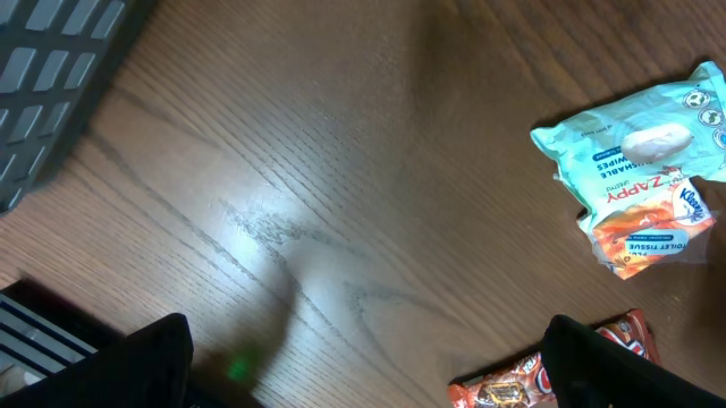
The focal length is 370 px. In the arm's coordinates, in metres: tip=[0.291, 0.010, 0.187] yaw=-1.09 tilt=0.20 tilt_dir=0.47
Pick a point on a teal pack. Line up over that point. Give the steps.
Teal pack: at (610, 183)
Where the gripper would land: (365, 184)
Gap right in the picture: about 0.163 m
Gap up in the picture: about 0.011 m
Picture right, in the arm's axes = (cos(yaw), sin(yaw)) = (cos(-1.09), sin(-1.09)) = (0.462, -0.887)
Picture up, in the arm's axes = (-sin(yaw), cos(yaw)) = (0.887, 0.462)
Move = gap right * picture right + gap up * picture up = 0.163 * (0.462, -0.887) + 0.011 * (0.887, 0.462) = (0.085, -0.139) m
Target = tip + move = (0.291, 0.010) + (0.085, -0.139) = (0.376, -0.129) m
Length of the move = sqrt(0.085^2 + (-0.139)^2) = 0.163 m
Lined up already (within 0.02 m)? 0.163 >= 0.02, so no
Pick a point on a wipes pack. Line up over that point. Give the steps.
Wipes pack: at (629, 149)
Where the gripper would land: (365, 184)
Gap right in the picture: about 0.175 m
Gap up in the picture: about 0.033 m
Picture right, in the arm's axes = (cos(yaw), sin(yaw)) = (cos(-1.09), sin(-1.09)) = (0.462, -0.887)
Picture up, in the arm's axes = (-sin(yaw), cos(yaw)) = (0.887, 0.462)
Move = gap right * picture right + gap up * picture up = 0.175 * (0.462, -0.887) + 0.033 * (0.887, 0.462) = (0.110, -0.140) m
Target = tip + move = (0.291, 0.010) + (0.110, -0.140) = (0.401, -0.130) m
Length of the move = sqrt(0.110^2 + (-0.140)^2) = 0.178 m
Lined up already (within 0.02 m)? 0.178 >= 0.02, so no
